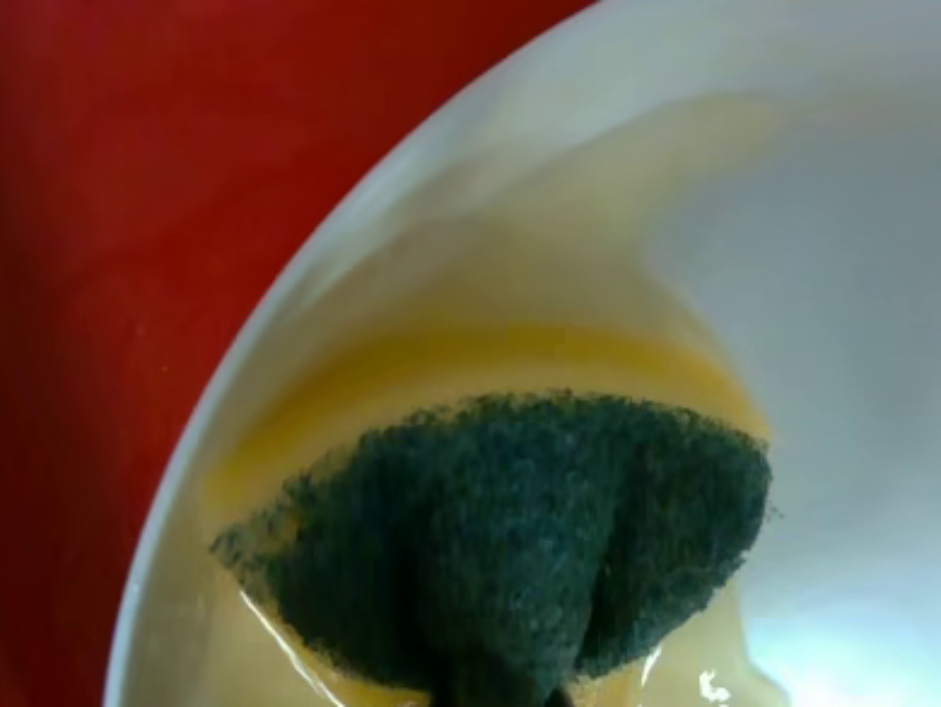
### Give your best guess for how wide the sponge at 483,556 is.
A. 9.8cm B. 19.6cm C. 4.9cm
C.

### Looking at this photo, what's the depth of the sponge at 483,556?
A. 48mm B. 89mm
B.

